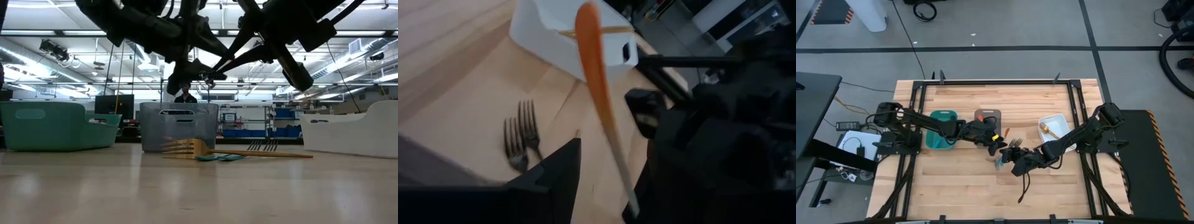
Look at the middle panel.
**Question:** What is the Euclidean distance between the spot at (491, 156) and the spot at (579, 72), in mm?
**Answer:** 179

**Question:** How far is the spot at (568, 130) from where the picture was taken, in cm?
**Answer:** 27.3

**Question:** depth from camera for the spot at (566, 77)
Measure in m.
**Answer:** 0.321

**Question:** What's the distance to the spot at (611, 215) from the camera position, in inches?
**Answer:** 9.9

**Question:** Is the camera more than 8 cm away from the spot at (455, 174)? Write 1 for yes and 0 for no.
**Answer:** 1

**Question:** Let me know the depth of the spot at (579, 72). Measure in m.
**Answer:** 0.320

